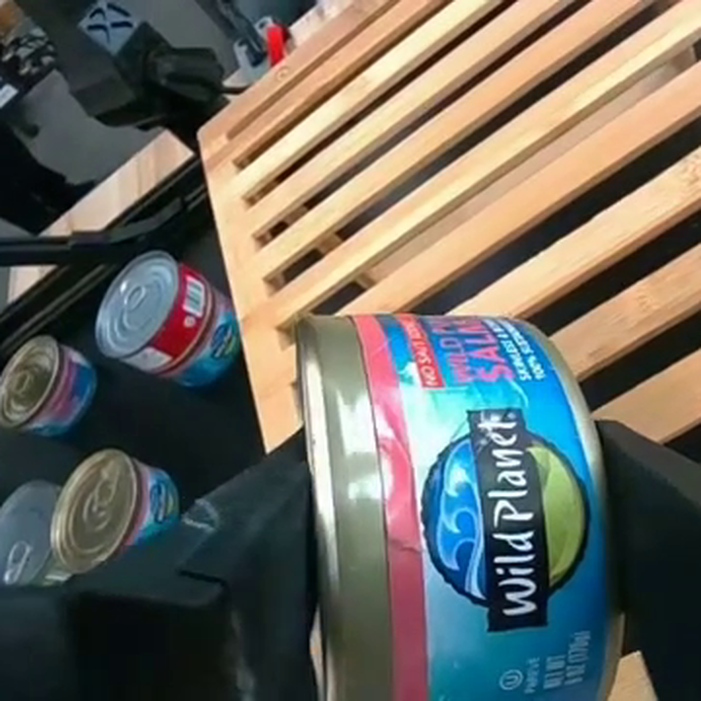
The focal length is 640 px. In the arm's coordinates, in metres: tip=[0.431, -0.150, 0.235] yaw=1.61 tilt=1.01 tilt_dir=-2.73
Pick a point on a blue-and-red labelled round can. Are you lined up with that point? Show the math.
Blue-and-red labelled round can: at (456, 509)
Going straight down, the gripper lands at: (474, 454)
Offset right in the image ≈ 0.004 m
Offset up in the image ≈ -0.015 m
Image right, in the arm's axes = (cos(yaw), sin(yaw)) = (cos(1.61), sin(1.61)) = (-0.039, 0.999)
Image up, in the arm's axes = (-sin(yaw), cos(yaw)) = (-0.999, -0.039)
Move = offset right × image right + offset up × image up = 0.004 × (-0.039, 0.999) + (-0.015) × (-0.999, -0.039) = (0.015, 0.005) m
New position = tip + move = (0.431, -0.150) + (0.015, 0.005) = (0.446, -0.145) m
Distance to move = √(0.015² + 0.005²) = 0.016 m
Lined up (within 0.02 m)? 0.016 < 0.02, so yes
